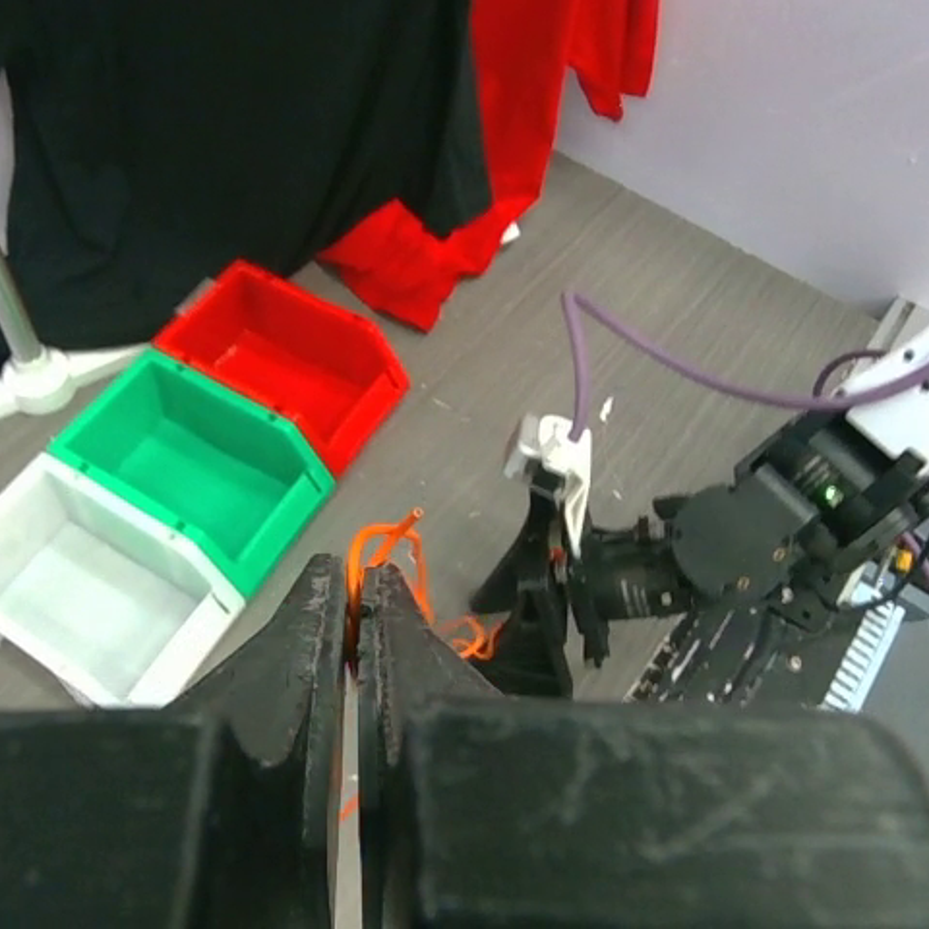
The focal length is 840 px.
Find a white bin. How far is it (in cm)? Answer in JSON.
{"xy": [78, 581], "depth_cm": 64.3}
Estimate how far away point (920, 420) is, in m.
0.424
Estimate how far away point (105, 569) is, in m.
0.649
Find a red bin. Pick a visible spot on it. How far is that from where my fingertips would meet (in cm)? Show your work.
Where the fingertips would meet: pixel (345, 570), depth ≈ 14.9 cm
Red bin: pixel (277, 343), depth ≈ 76.7 cm
Ahead = object depth − fingertip depth = 76.7 − 14.9 = 61.8 cm
Right of the fingertips ≈ -7.2 cm
Down from the fingertips ≈ -13.3 cm
Straight-line distance = √(ahead² + right² + down²) = √(61.8² + (-7.2)² + (-13.3)²) = 63.6 cm
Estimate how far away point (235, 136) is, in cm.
66.1
